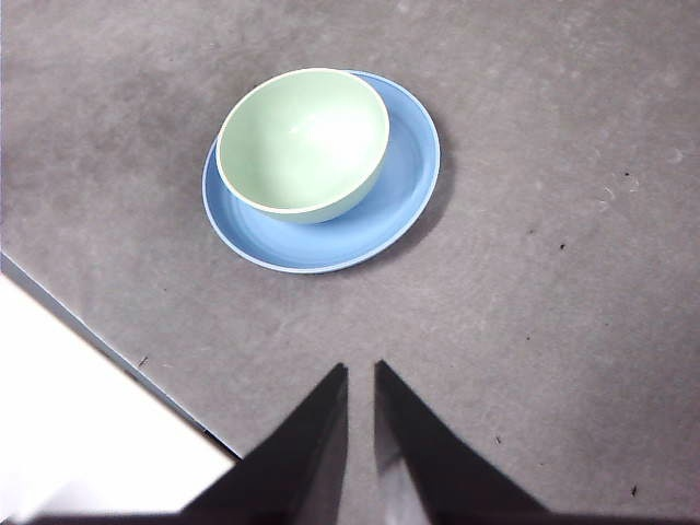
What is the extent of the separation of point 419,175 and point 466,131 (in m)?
0.06

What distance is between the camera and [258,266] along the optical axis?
401mm

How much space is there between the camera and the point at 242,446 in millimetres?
342

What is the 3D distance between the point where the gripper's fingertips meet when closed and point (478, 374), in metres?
0.23

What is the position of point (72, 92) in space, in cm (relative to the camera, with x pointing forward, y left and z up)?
(52.5, 30.3, 17.9)

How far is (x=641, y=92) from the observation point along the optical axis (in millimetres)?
413

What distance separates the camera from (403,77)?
1.514ft

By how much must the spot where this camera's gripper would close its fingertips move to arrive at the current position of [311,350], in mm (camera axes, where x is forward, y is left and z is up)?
(239, 36, -36)

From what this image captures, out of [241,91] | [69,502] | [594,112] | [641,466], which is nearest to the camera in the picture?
[641,466]

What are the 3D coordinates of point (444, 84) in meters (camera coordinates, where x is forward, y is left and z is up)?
(0.449, -0.078, 0.160)

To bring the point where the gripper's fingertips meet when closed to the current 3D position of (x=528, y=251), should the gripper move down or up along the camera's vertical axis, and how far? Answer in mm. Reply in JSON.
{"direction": "up", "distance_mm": 37}

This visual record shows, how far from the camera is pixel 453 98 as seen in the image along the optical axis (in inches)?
17.35

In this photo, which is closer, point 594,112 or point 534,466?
point 534,466

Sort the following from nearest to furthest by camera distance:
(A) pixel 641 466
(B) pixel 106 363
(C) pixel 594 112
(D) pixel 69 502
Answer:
(A) pixel 641 466
(D) pixel 69 502
(B) pixel 106 363
(C) pixel 594 112

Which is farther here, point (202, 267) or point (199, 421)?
point (202, 267)

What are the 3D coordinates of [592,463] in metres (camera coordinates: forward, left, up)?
(0.306, -0.144, -0.125)

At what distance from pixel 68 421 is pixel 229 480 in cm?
36.7

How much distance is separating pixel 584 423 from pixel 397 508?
26.8cm

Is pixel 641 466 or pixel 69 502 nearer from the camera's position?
pixel 641 466

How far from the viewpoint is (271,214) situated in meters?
0.36

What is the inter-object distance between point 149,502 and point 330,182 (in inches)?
10.66

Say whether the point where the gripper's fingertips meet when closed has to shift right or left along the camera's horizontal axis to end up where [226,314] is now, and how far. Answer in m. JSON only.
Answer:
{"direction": "left", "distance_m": 0.104}

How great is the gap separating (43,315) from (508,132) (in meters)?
0.42

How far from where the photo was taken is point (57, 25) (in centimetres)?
57.9

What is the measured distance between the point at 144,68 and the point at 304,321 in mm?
344

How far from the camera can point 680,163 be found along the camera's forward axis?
38.0 cm

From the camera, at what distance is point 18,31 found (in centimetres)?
58.8
